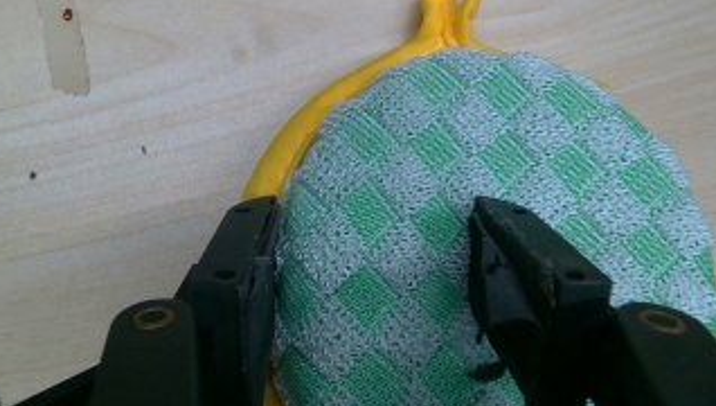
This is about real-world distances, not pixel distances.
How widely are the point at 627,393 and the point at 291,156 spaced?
0.084 meters

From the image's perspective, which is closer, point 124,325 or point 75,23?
point 124,325

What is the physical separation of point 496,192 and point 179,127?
82mm

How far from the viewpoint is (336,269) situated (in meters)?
0.108

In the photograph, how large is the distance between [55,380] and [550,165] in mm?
127

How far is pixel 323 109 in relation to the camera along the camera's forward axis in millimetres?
130

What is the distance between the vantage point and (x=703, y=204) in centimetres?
15.3

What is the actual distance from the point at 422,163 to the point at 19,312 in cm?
10.2

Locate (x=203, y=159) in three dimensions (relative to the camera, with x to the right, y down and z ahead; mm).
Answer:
(-41, -12, 127)

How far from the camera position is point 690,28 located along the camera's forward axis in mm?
167

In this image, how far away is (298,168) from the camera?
0.108 metres

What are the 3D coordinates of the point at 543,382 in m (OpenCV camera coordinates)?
(0.027, 0.026, 0.073)

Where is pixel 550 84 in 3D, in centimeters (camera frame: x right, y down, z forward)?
(4.7, -2.9, 12.2)

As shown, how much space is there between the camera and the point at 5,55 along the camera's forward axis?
0.404ft

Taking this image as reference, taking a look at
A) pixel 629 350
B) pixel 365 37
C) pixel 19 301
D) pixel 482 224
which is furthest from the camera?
pixel 365 37

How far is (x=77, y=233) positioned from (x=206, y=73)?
53 mm

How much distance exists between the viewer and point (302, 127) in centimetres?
12.8

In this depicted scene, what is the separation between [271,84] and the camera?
0.444 ft

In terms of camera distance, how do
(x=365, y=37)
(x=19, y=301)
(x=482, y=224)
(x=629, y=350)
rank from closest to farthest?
1. (x=629, y=350)
2. (x=482, y=224)
3. (x=19, y=301)
4. (x=365, y=37)

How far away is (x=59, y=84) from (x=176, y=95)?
3.0 cm

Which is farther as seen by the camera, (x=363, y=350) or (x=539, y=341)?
(x=363, y=350)

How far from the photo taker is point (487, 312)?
8.1 centimetres

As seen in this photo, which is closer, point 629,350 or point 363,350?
point 629,350
